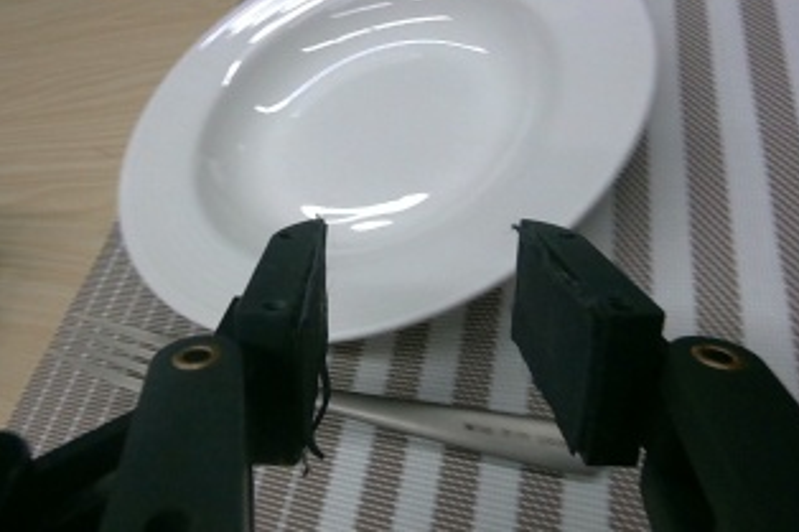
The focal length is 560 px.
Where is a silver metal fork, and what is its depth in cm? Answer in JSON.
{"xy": [515, 436], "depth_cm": 15.4}
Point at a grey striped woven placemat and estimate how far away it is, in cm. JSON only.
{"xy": [736, 220], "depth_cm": 17.3}
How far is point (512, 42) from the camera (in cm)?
22.9
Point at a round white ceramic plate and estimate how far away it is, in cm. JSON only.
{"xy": [408, 100], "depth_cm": 24.5}
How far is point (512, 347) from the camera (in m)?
0.17
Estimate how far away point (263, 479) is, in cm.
17.9
